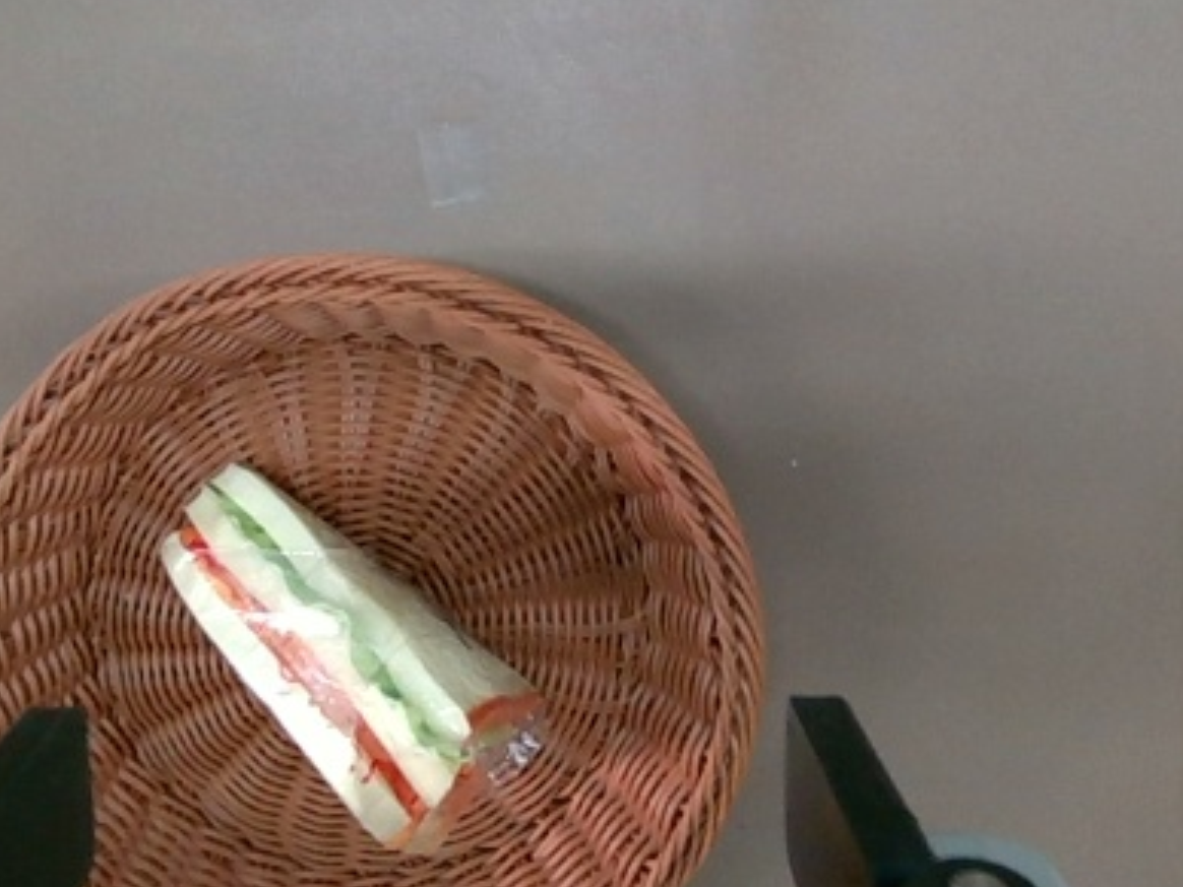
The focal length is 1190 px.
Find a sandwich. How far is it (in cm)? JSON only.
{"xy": [346, 653], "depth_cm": 38.1}
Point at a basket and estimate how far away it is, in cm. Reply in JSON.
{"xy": [25, 486], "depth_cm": 42.6}
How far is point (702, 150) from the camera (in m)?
0.453
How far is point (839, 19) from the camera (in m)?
0.446
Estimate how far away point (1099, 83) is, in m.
0.446
